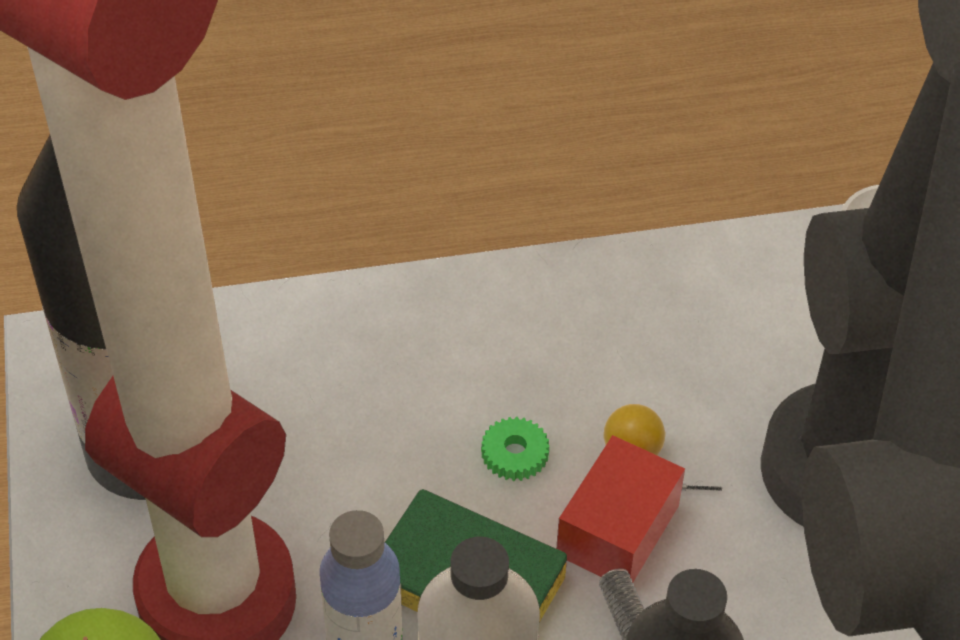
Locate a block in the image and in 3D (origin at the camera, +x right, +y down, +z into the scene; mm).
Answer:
(620, 509), at (86, 116, 1085)

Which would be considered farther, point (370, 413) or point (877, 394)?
point (370, 413)

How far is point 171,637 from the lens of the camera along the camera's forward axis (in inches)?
40.81

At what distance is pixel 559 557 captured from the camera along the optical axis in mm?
1081

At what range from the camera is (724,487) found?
1.147 m

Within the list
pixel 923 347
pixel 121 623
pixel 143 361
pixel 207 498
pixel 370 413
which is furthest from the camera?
pixel 370 413

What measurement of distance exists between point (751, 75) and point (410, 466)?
1477mm

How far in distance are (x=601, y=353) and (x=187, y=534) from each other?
35.4 cm

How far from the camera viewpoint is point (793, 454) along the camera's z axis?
3.679ft

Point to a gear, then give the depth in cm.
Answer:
[510, 460], 114.6 cm

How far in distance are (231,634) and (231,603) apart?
0.060 ft

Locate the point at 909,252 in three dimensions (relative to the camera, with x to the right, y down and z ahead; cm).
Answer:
(22.4, -3.5, 92.8)

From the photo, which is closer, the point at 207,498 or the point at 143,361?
the point at 143,361

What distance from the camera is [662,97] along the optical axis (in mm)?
2469

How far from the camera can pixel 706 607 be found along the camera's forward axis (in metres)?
0.881

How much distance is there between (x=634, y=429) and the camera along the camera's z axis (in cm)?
112.9

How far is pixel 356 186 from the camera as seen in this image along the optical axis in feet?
7.722

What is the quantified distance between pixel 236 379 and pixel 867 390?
1.386 feet

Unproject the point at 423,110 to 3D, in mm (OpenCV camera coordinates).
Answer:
(-78, -289, 2447)
